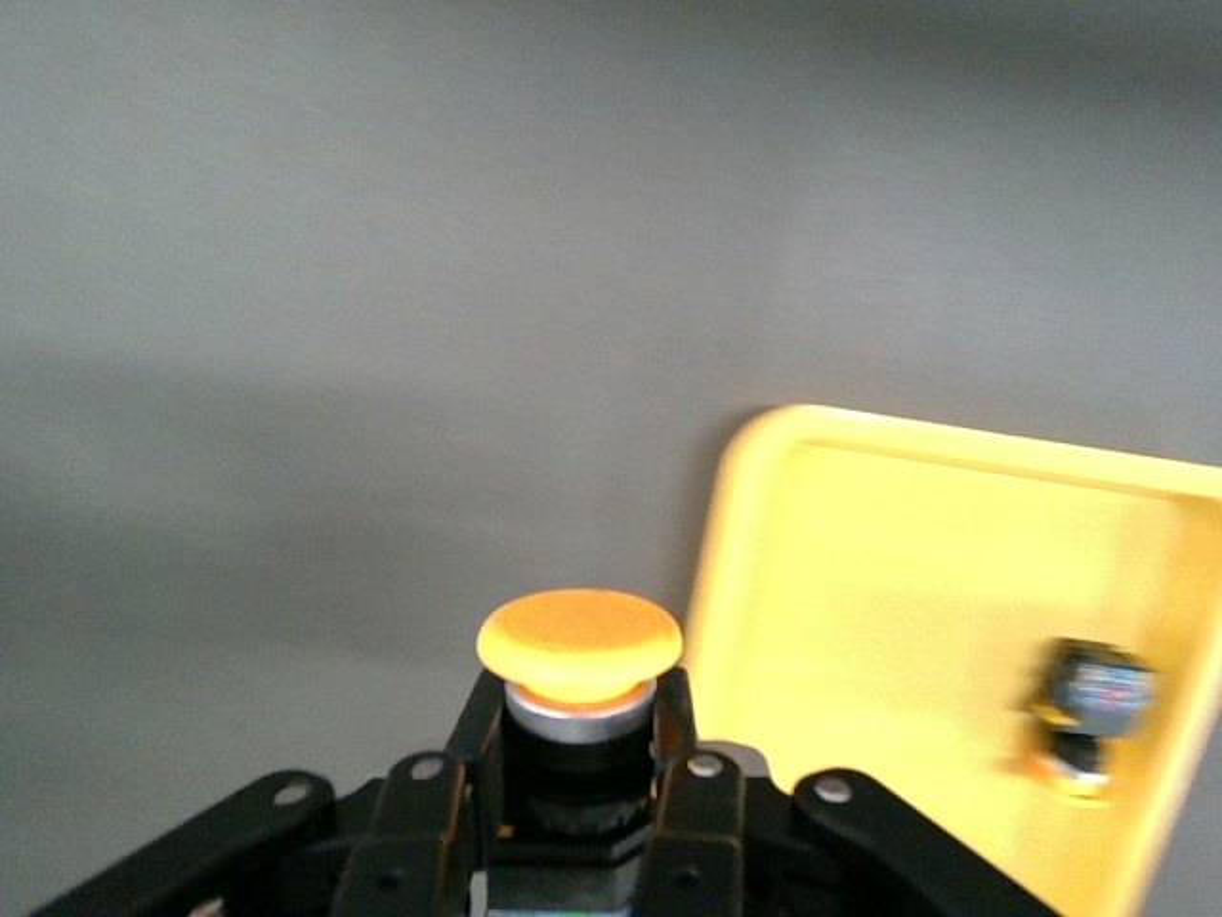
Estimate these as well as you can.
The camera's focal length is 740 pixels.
What's the yellow-capped button's width? No need to be exact.

4 cm, roughly.

Which has the larger depth value, the yellow tray or the yellow-capped button?

The yellow tray is deeper.

How much distance lies between the yellow-capped button at pixel (569, 644) and the yellow tray at pixel (898, 564), point to point? No need to be exact.

Close to 28 cm.

